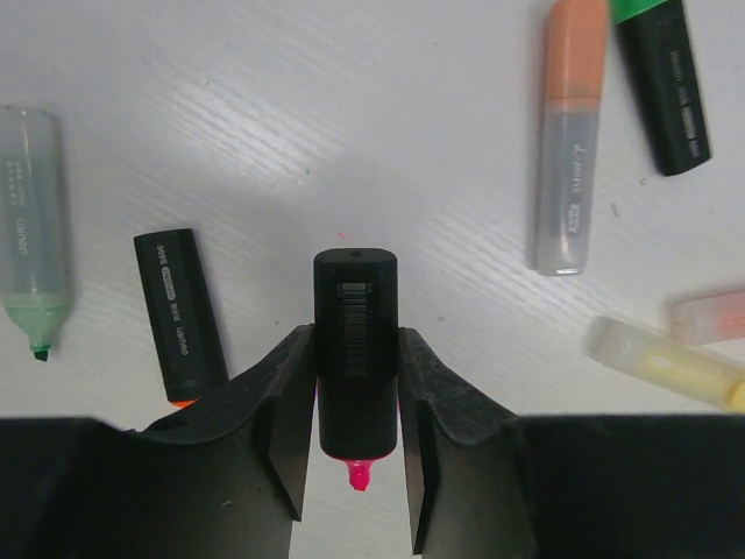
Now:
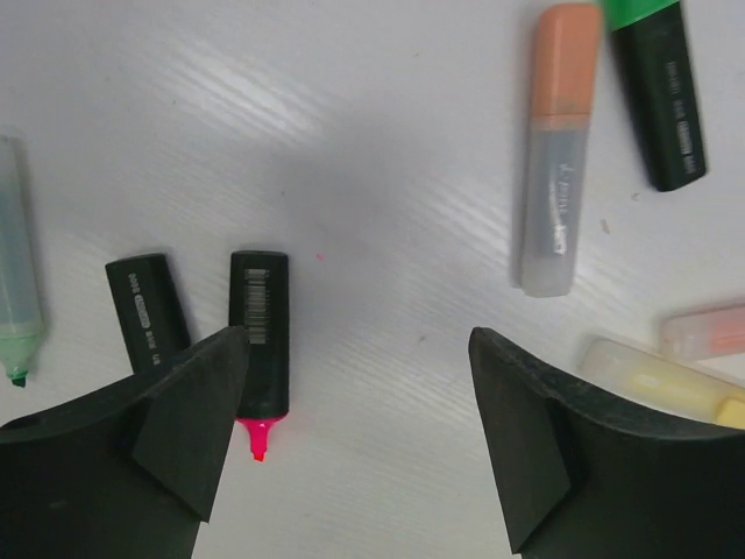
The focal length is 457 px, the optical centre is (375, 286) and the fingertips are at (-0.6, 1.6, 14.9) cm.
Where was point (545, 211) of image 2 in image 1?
[559, 191]
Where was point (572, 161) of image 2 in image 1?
[584, 142]
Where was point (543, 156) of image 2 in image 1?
[556, 138]
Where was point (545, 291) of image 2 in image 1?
[560, 271]
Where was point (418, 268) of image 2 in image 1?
[437, 249]
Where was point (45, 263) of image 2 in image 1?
[75, 237]
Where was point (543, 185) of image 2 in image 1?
[556, 166]
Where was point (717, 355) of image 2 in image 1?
[725, 338]
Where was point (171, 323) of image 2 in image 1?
[195, 297]
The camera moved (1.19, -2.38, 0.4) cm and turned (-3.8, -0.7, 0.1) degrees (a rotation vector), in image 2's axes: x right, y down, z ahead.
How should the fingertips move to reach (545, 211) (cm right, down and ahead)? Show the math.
Same point in image 1: (559, 191)
Lens distortion: small
Corrected for the turn = (559, 191) rotated by (3.8, 0.7, -0.1) degrees = (568, 158)
Parallax in y = 158 - 211 = -53 px
Pixels from centre = 158 - 286 = -128 px
Depth = (focal length * move down - pixels from centre * move ahead) / parallax = (457 * (-2.38) - (-128) * 0.4) / (-53) = (-1087.66 - (-51.2)) / (-53) = -1036.46 / (-53) = 19.6 cm
Right of the camera = (x - centre x) * depth / focal length = (545 - 375) * 19.6 / 457 = 7.3 cm
Down from the camera = (y - centre y) * depth / focal length = (211 - 286) * 19.6 / 457 = -3.2 cm
From the fingertips = (right, down, depth) - fingertips = (7.3, -3.2, 19.6) - (-0.6, 1.6, 14.9) = (7.9, -4.8, 4.7) cm
Would closing now pinch that exact spot? no
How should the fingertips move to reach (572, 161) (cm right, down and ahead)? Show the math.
Same point in image 1: (584, 142)
Lens distortion: small
Corrected for the turn = (584, 142) rotated by (3.8, 0.7, -0.1) degrees = (596, 107)
Parallax in y = 107 - 161 = -54 px
Pixels from centre = 107 - 286 = -179 px
Depth = (focal length * move down - pixels from centre * move ahead) / parallax = (457 * (-2.38) - (-179) * 0.4) / (-54) = (-1087.66 - (-71.6)) / (-54) = -1016.06 / (-54) = 18.8 cm
Right of the camera = (x - centre x) * depth / focal length = (572 - 375) * 18.8 / 457 = 8.1 cm
Down from the camera = (y - centre y) * depth / focal length = (161 - 286) * 18.8 / 457 = -5.1 cm
From the fingertips = (right, down, depth) - fingertips = (8.1, -5.1, 18.8) - (-0.6, 1.6, 14.9) = (8.7, -6.7, 3.9) cm
Would closing now pinch that exact spot? no
